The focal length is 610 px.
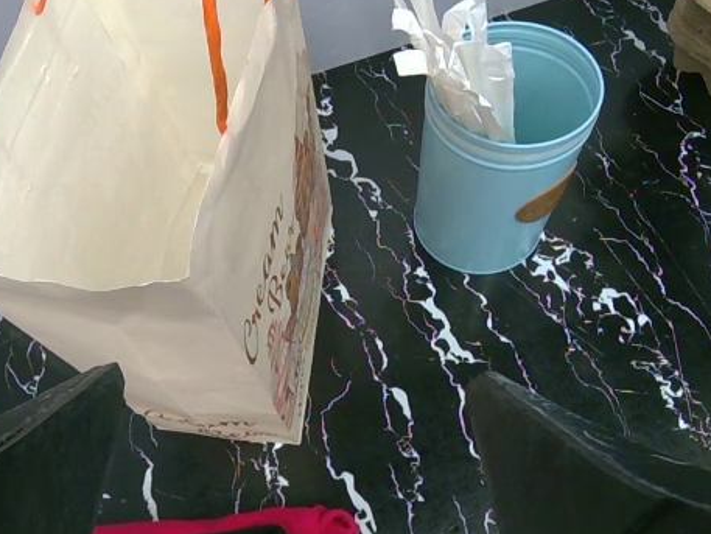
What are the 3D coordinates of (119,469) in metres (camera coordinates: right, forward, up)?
(-0.177, 0.431, -0.151)

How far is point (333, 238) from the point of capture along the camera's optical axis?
1.713ft

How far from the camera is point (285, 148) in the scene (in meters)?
0.305

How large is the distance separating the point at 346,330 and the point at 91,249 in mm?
209

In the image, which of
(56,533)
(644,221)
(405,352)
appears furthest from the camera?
(644,221)

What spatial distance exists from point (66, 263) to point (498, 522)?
0.896ft

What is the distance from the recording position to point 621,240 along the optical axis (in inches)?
20.16

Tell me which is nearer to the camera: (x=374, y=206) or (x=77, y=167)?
(x=77, y=167)

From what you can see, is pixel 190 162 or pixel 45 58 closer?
pixel 45 58

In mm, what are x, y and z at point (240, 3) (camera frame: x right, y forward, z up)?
(-65, 345, 147)

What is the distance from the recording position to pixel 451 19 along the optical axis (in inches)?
13.22

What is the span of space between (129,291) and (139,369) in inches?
3.89

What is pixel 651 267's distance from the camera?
50.0cm

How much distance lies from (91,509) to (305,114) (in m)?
0.276

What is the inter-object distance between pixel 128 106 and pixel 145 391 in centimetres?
17.8

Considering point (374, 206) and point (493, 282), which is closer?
point (493, 282)

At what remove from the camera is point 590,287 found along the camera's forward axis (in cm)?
49.3

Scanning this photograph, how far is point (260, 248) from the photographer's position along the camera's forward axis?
281 millimetres

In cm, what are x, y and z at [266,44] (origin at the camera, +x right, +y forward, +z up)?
(-3.8, 25.9, 9.3)

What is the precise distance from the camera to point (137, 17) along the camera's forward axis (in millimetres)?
353

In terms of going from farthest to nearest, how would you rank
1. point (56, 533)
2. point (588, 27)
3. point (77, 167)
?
point (588, 27) → point (77, 167) → point (56, 533)

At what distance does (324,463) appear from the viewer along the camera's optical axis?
0.431 metres

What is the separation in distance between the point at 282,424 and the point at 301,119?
0.187 meters
